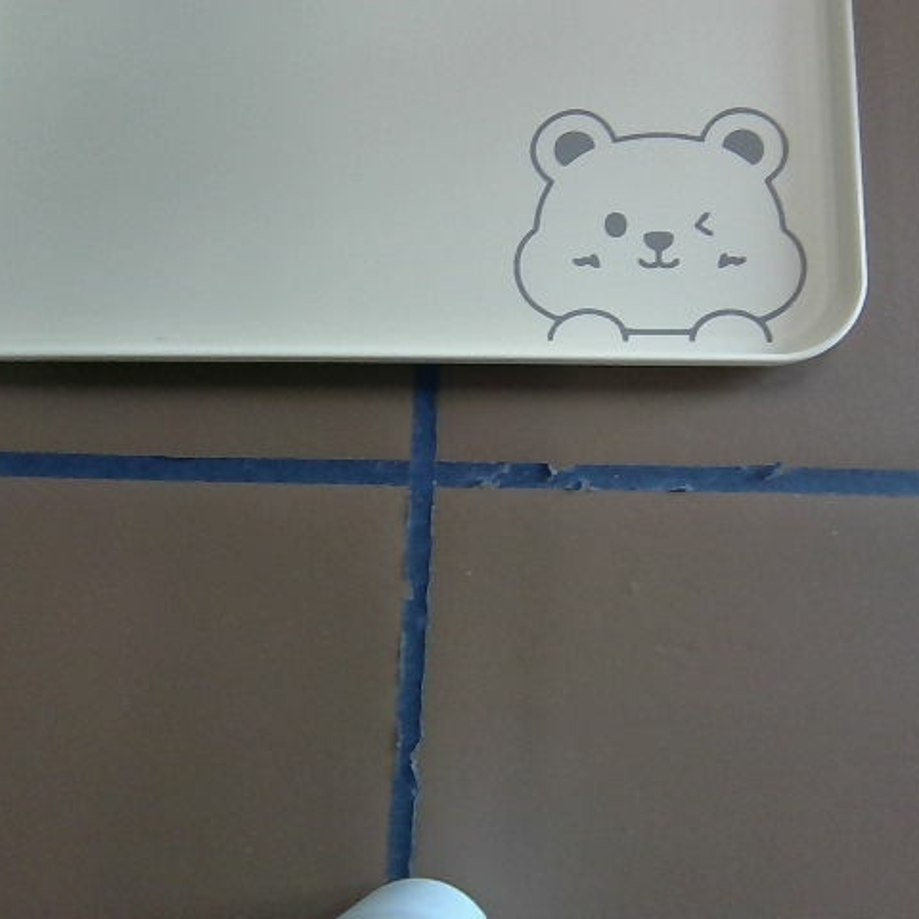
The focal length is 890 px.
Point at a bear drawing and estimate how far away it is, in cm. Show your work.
Pixel: (659, 234)
Edges: (535, 224), (785, 224)
Apparent size = 785 - 535 = 250 px
Actual size ≈ 9.9 cm
Depth = focal length * actual size / apparent size = 890 * 9.9 / 250 = 35.2 cm
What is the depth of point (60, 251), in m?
0.36
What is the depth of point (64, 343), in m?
0.35
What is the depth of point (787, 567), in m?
0.33
